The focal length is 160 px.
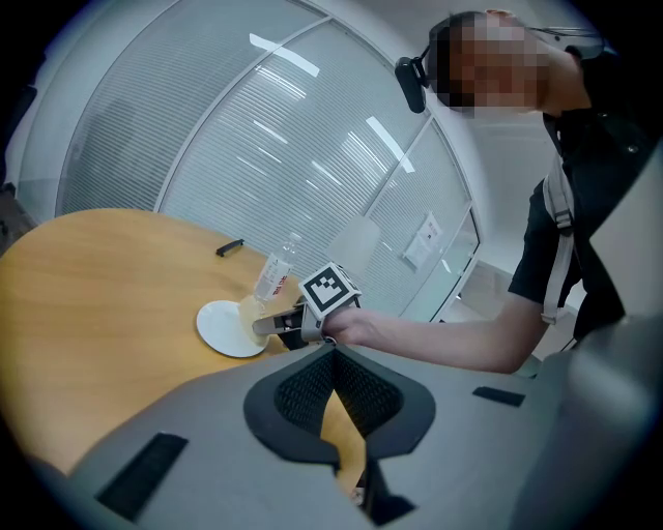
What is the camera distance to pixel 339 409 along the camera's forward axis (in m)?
0.244

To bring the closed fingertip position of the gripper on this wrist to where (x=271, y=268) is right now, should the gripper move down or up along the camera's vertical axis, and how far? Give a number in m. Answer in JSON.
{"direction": "up", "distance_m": 0.051}

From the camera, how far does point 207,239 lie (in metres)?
0.555

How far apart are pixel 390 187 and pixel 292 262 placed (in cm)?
96.7

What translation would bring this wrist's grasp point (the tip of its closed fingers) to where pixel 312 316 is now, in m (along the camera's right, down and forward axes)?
(-0.035, 0.017, 0.106)

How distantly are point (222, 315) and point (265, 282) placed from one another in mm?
124

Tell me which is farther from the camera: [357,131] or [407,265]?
[407,265]

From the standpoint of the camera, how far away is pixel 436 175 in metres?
1.103

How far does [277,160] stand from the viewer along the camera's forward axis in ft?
2.289

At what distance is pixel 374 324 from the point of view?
220 mm

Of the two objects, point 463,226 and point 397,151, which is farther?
point 463,226

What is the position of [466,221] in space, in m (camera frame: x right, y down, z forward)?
(1.753, -0.604, 1.595)

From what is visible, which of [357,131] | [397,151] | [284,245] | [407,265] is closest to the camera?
[284,245]

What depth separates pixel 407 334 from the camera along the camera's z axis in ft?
0.670

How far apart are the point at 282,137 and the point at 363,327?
93.8 cm

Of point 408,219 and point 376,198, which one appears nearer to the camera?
point 376,198

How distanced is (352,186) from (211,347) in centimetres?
99.9

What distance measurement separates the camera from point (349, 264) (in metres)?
0.477

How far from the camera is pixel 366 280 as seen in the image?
121.7cm

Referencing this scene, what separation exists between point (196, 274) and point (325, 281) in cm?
37.3

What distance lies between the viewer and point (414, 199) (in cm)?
110.5

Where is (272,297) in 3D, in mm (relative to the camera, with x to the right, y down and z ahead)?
(-149, 77, 382)

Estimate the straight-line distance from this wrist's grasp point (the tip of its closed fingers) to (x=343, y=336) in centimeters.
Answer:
13.2

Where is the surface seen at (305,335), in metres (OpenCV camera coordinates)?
(-0.037, 0.099, 0.211)

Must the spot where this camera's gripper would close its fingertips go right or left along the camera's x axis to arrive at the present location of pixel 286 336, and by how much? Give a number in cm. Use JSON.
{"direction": "left", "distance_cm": 8.7}

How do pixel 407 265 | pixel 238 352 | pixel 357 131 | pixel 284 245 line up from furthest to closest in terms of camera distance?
pixel 407 265
pixel 357 131
pixel 284 245
pixel 238 352

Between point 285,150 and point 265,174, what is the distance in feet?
0.544
